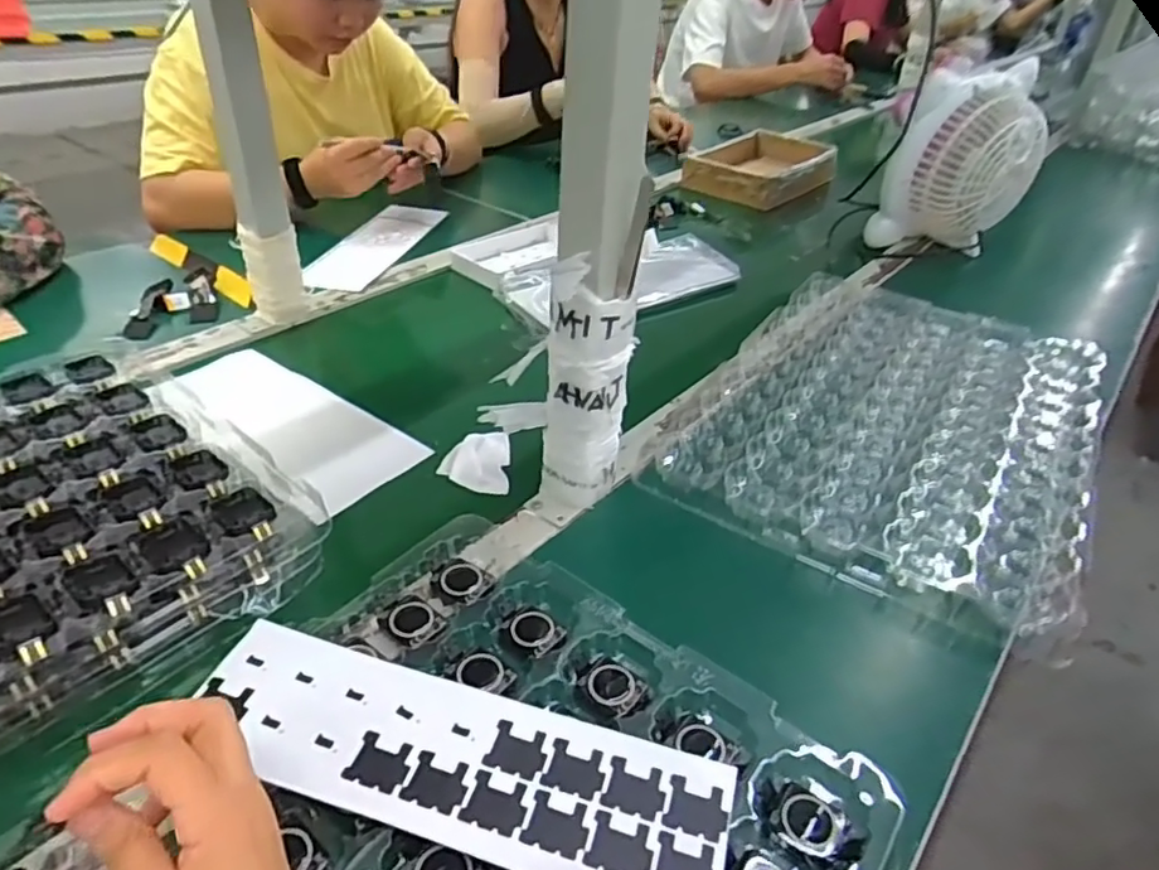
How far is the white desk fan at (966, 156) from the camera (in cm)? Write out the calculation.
Opposite edges: (1035, 56), (943, 245)
Actual size ≈ 29.2 cm
Size in pixels = √((1035 - 943)² + (245 - 56)²) = 210 px
Focal length ≈ 720 px
Depth = focal length · actual size / size in pixels = 720 · 29.2 / 210 = 100.1 cm
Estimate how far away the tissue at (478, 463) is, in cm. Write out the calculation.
Opposite edges: (440, 463), (510, 463)
Actual size ≈ 6.2 cm
Size in pixels = 510 - 440 = 70 px
Depth = focal length · actual size / size in pixels = 720 · 6.2 / 70 = 63.8 cm
